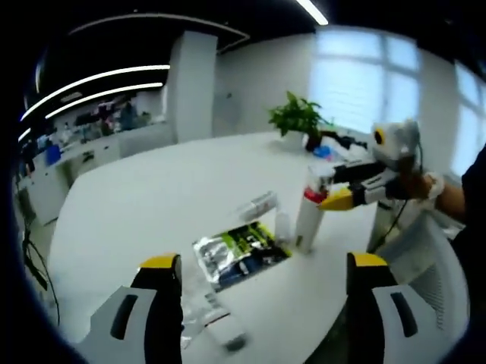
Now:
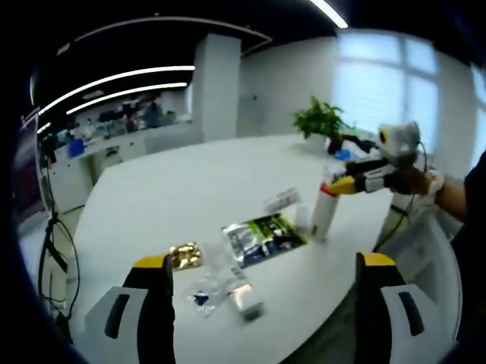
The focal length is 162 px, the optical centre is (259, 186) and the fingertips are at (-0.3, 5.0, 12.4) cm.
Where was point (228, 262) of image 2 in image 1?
[201, 287]
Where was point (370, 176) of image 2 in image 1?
[370, 185]
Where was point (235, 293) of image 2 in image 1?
[212, 325]
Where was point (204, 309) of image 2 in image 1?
[182, 339]
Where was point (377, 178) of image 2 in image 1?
[378, 187]
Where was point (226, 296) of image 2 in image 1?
[203, 327]
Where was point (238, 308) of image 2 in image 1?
[218, 341]
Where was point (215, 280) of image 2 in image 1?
[189, 307]
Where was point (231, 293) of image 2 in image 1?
[208, 325]
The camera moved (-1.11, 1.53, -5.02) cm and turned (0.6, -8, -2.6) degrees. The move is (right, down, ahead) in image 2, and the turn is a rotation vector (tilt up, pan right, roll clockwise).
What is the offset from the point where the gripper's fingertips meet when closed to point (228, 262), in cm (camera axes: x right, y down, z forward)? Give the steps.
Same point in image 1: (201, 287)
Lens distortion: too large to triangulate
Depth by eye ≈ 24.2 cm
Right of the camera ≈ -5.0 cm
Down from the camera ≈ 12.6 cm
From the fingertips = (right, down, depth) - fingertips = (-5.0, 12.6, 24.2) - (-0.3, 5.0, 12.4) = (-4.7, 7.6, 11.8) cm
Between the fingers? no
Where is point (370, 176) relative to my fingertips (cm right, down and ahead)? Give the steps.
Same point in image 1: (370, 185)
Lens distortion: too large to triangulate
Depth by eye ≈ 21.1 cm
Right of the camera ≈ 17.7 cm
Down from the camera ≈ -1.6 cm
From the fingertips = (right, down, depth) - fingertips = (17.7, -1.6, 21.1) - (-0.3, 5.0, 12.4) = (18.0, -6.6, 8.7) cm
Between the fingers? no
